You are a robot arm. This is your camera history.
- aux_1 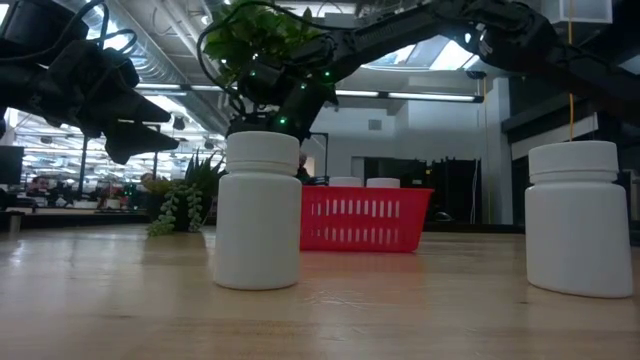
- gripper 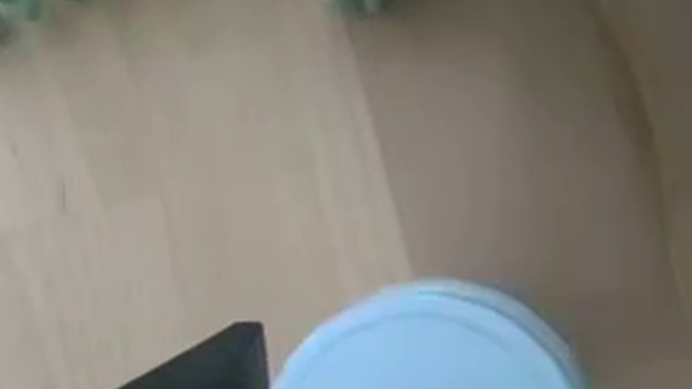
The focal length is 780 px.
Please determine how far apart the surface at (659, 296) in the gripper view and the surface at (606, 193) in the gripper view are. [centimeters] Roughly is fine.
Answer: Approx. 2 cm
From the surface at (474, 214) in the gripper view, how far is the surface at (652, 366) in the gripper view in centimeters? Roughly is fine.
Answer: Approx. 4 cm
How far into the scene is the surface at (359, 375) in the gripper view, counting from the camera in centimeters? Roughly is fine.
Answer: Approx. 7 cm
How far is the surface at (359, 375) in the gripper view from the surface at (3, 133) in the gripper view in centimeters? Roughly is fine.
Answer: Approx. 12 cm
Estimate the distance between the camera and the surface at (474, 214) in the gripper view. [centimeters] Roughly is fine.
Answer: Approx. 14 cm
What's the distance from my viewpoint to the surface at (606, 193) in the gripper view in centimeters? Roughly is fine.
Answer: Approx. 14 cm
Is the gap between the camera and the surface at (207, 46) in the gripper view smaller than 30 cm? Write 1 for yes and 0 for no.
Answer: 1
